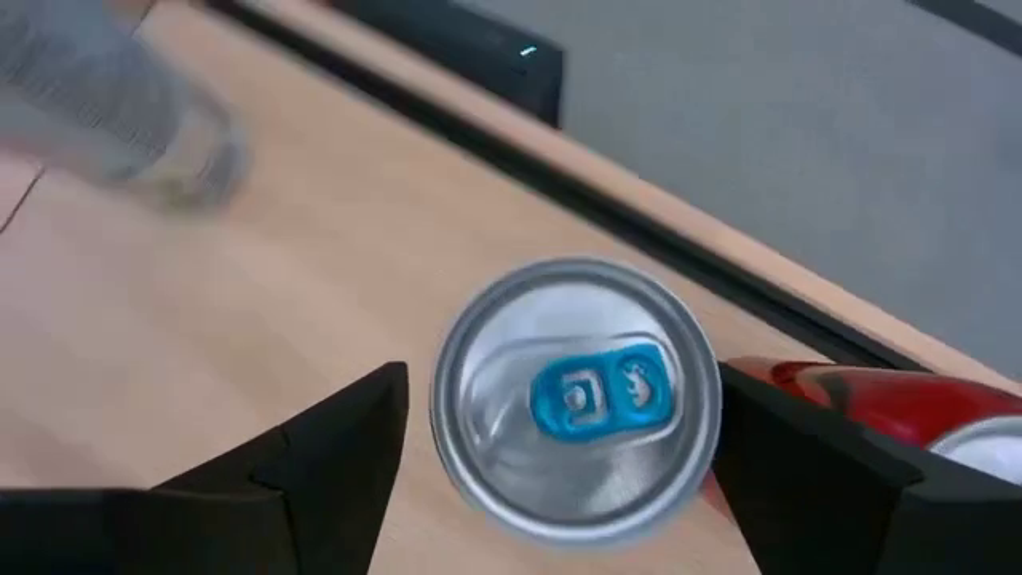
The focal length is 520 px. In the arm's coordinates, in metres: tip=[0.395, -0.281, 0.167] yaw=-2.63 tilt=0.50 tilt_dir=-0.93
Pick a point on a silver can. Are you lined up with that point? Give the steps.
Silver can: pixel (577, 398)
Spot straight below the gripper: (557, 379)
Offset right in the picture ≈ 0.003 m
Offset up in the picture ≈ -0.003 m
Picture right, in the arm's axes = (cos(yaw), sin(yaw)) = (cos(-2.63), sin(-2.63)) = (-0.872, -0.490)
Picture up, in the arm's axes = (-sin(yaw), cos(yaw)) = (0.490, -0.872)
Move = offset right · picture right + offset up · picture up = 0.003 · (-0.872, -0.490) + (-0.003) · (0.490, -0.872) = (-0.004, 0.001) m
New position = tip + move = (0.395, -0.281) + (-0.004, 0.001) = (0.391, -0.280) m
Distance to move = √((-0.004)² + 0.001²) = 0.004 m
Lined up (within 0.02 m)? 0.004 < 0.02, so yes
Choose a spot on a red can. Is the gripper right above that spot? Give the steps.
Red can: pixel (952, 416)
Spot straight below the gripper: (557, 379)
Offset right in the picture ≈ 0.080 m
Offset up in the picture ≈ -0.006 m
Picture right, in the arm's axes = (cos(yaw), sin(yaw)) = (cos(-2.63), sin(-2.63)) = (-0.872, -0.490)
Picture up, in the arm's axes = (-sin(yaw), cos(yaw)) = (0.490, -0.872)
Move = offset right · picture right + offset up · picture up = 0.080 · (-0.872, -0.490) + (-0.006) · (0.490, -0.872) = (-0.073, -0.034) m
New position = tip + move = (0.395, -0.281) + (-0.073, -0.034) = (0.322, -0.315) m
Distance to move = √((-0.073)² + (-0.034)²) = 0.081 m
Lined up (within 0.02 m)? 0.081 ≥ 0.02, so no
